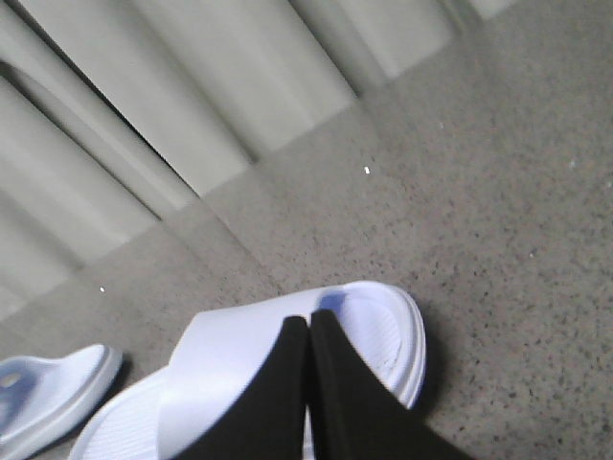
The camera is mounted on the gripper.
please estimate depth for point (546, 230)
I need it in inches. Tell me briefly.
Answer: Point (546, 230) sits 9.6 inches from the camera.
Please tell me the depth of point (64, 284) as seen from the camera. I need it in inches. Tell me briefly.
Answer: From where the picture was taken, point (64, 284) is about 29.2 inches away.
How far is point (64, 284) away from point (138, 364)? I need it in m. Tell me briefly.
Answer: Straight-line distance, point (64, 284) to point (138, 364): 0.427 meters.
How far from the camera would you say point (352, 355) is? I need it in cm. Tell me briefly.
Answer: The depth of point (352, 355) is 9.1 centimeters.
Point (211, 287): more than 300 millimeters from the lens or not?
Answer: Yes
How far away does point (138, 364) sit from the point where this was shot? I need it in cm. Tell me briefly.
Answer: Relative to the camera, point (138, 364) sits at a depth of 39.3 centimeters.
